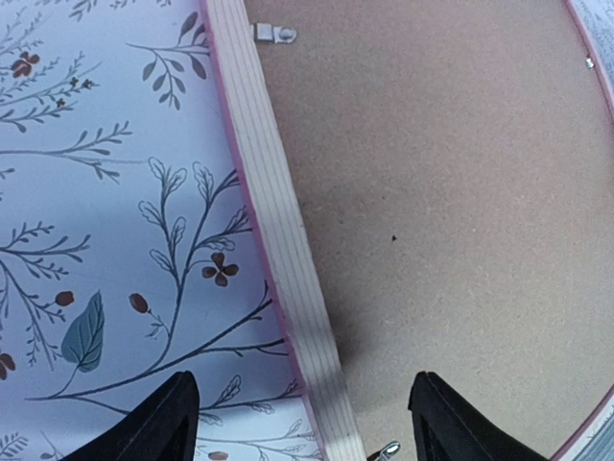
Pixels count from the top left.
> Give me the depth of the board seen at [460, 192].
5.6 in or so.
> depth from camera for the spot at pixel [231, 220]
Looks like 4.6 in.
> Given the spot at pixel [409, 99] and the spot at pixel [551, 402], return the one farther from the camera.
The spot at pixel [551, 402] is further away.
> What's the range from the camera to the spot at pixel [202, 89]?
That's 4.6 in.
> Let me know whether the spot at pixel [405, 168] is farther from the camera than 3 in. Write 1 for yes and 0 for no.
1
> Tell me how far it is between the board seen at [460, 192] and the spot at pixel [202, 89].
Estimated: 4.8 in.
